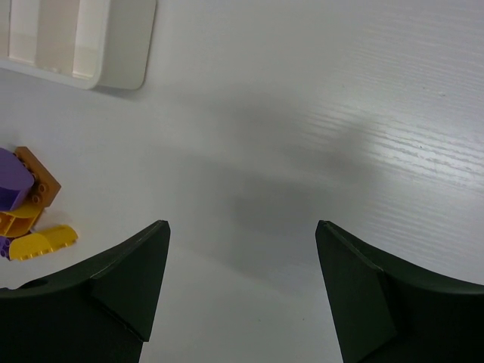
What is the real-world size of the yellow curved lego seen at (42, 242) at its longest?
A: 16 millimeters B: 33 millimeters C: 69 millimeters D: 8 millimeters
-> C
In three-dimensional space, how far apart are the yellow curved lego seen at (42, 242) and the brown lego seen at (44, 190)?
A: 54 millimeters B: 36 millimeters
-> A
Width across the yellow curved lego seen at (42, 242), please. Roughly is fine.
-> 22 millimeters
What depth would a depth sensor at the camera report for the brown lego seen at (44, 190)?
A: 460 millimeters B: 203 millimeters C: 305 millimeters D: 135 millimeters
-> C
